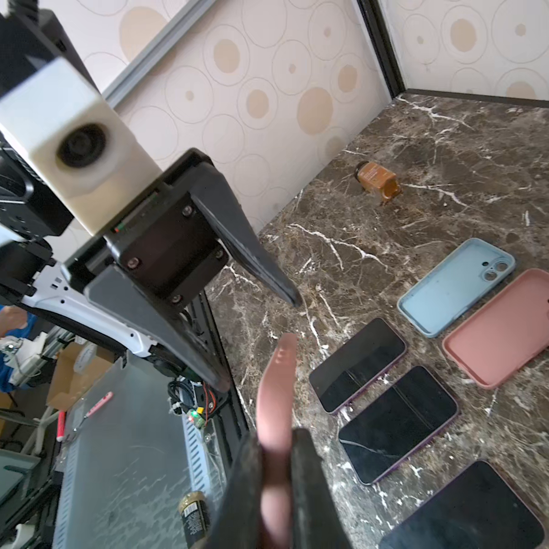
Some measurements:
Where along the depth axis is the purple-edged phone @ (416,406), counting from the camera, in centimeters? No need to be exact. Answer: Its depth is about 38 centimeters.
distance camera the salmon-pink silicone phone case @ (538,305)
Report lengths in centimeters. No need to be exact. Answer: Around 37 centimeters.
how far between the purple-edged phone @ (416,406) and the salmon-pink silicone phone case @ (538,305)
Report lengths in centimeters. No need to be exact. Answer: Straight line: 18 centimeters.
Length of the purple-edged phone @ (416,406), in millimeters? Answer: Somewhere around 145 millimeters.
